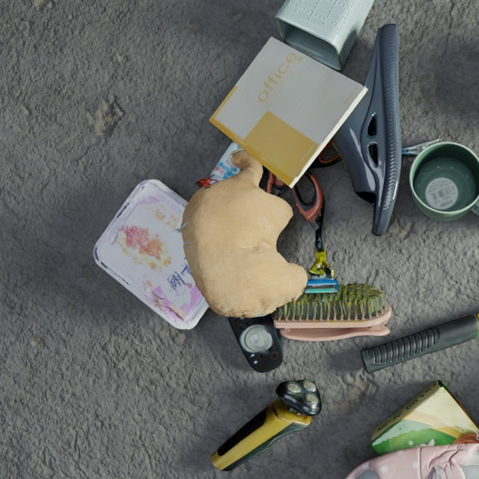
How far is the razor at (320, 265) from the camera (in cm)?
78.2
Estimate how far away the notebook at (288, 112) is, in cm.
76.8
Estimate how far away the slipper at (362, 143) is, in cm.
75.5
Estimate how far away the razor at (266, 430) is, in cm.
78.3
